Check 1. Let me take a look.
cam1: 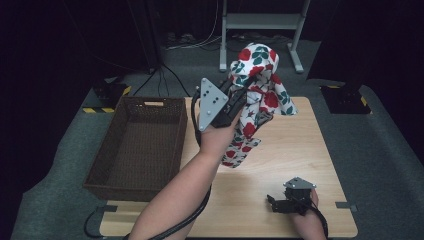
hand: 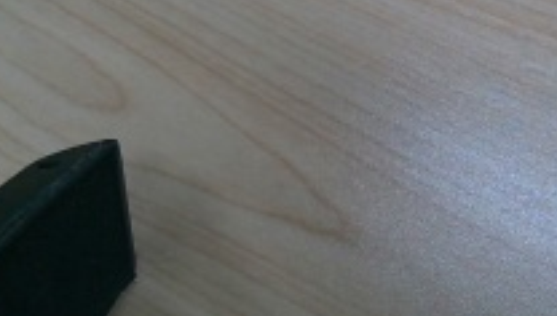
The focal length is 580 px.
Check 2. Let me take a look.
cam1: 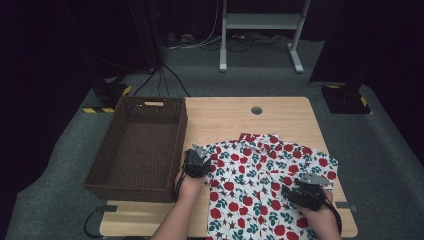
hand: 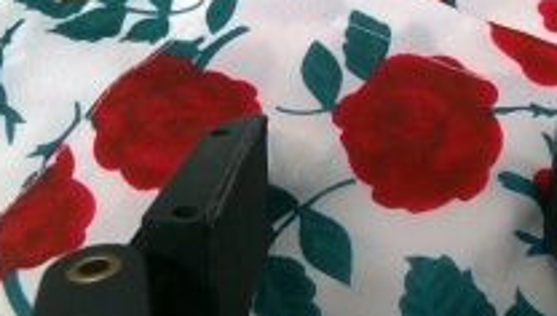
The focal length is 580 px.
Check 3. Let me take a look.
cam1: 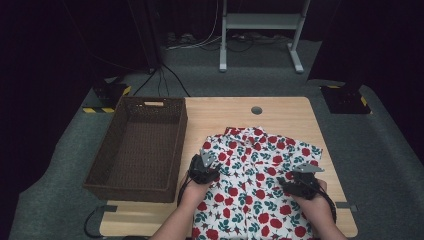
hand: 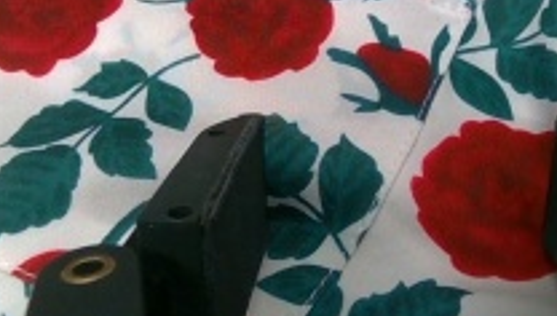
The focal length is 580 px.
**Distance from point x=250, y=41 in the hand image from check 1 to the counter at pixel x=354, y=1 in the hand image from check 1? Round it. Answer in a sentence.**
I'd say 2 centimetres.

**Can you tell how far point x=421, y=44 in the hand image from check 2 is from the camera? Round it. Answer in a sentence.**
It's about 12 centimetres away.

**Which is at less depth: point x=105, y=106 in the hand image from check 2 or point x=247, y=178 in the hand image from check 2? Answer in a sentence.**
I'd say point x=247, y=178 in the hand image from check 2.

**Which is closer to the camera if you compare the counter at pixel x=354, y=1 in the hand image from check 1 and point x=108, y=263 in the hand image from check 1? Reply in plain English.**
Point x=108, y=263 in the hand image from check 1, by the look of it.

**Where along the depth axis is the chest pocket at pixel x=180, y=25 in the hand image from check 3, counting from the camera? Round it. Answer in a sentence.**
It's 13 centimetres away.

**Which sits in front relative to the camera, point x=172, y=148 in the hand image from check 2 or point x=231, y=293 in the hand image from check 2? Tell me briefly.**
Point x=231, y=293 in the hand image from check 2.

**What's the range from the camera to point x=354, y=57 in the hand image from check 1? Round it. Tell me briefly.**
Roughly 11 centimetres.

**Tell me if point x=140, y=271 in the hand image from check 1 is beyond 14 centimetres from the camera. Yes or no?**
No.

